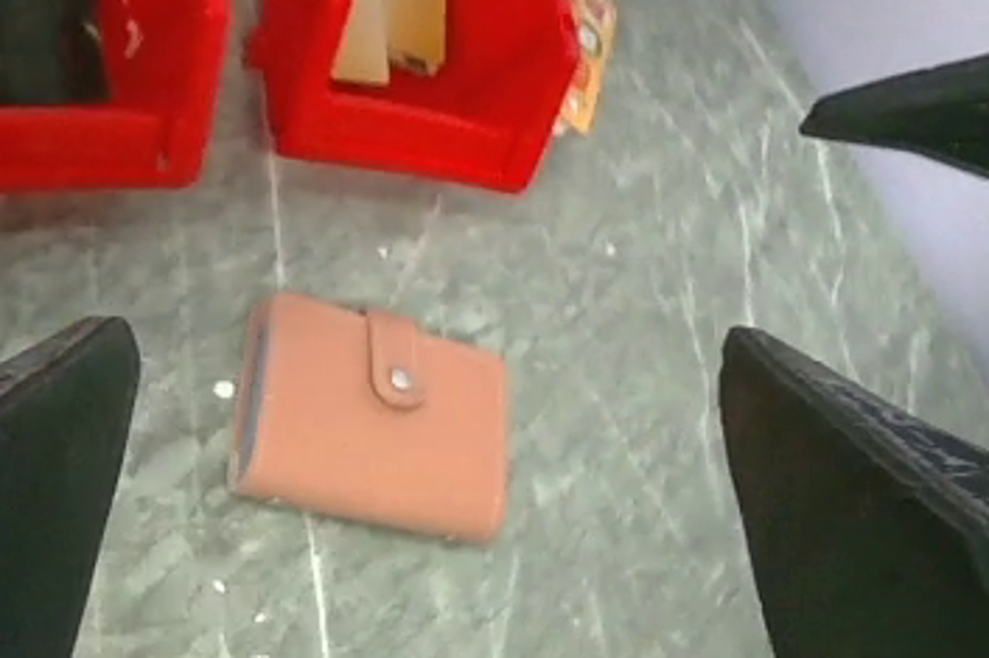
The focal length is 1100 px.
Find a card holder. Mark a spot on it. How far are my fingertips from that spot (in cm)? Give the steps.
Where the fingertips would meet: at (443, 350), depth ≈ 14.9 cm
Card holder: at (371, 421), depth ≈ 40.3 cm
Ahead = object depth - fingertip depth = 40.3 - 14.9 = 25.4 cm
Right of the fingertips ≈ -2.4 cm
Down from the fingertips ≈ 5.8 cm
Total distance = √(ahead² + right² + down²) = √(25.4² + (-2.4)² + 5.8²) = 26.2 cm
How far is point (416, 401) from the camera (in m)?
0.411
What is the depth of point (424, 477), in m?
0.408
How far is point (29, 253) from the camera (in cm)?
37.8
